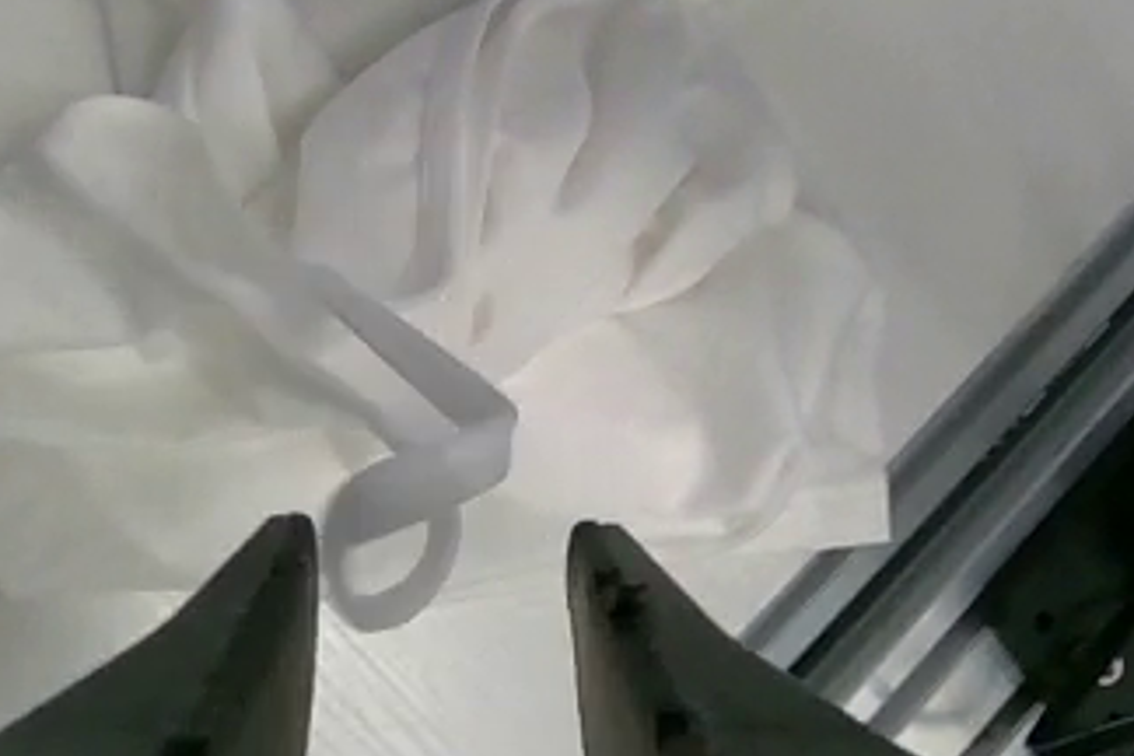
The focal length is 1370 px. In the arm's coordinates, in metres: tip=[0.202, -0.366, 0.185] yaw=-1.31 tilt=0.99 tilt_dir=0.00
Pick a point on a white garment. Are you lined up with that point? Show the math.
White garment: pixel (523, 257)
Where the gripper would land if it went straight down: (182, 522)
Error right in the image ≈ 0.064 m
Error up in the image ≈ 0.058 m
Image right, in the arm's axes = (cos(yaw), sin(yaw)) = (cos(-1.31), sin(-1.31)) = (0.258, -0.966)
Image up, in the arm's axes = (-sin(yaw), cos(yaw)) = (0.966, 0.258)
Move = error right × image right + error up × image up = 0.064 × (0.258, -0.966) + 0.058 × (0.966, 0.258) = (0.073, -0.047) m
Goal = tip + move = (0.202, -0.366) + (0.073, -0.047) = (0.275, -0.413) m
Distance to move = √(0.073² + (-0.047)²) = 0.087 m
Lined up (within 0.02 m)? 0.087 ≥ 0.02, so no
